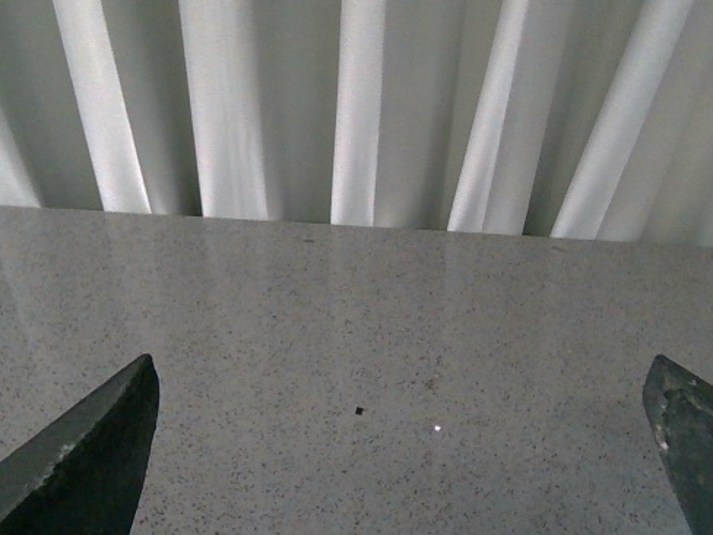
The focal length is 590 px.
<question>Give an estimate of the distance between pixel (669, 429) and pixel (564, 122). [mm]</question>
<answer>I'd say 584 millimetres.</answer>
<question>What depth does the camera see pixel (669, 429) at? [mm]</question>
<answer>Somewhere near 95 millimetres.</answer>
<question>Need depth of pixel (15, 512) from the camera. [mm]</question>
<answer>About 63 millimetres.</answer>
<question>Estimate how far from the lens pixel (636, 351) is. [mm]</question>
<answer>About 513 millimetres.</answer>
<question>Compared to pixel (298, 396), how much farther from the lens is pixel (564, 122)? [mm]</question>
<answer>Close to 173 millimetres.</answer>
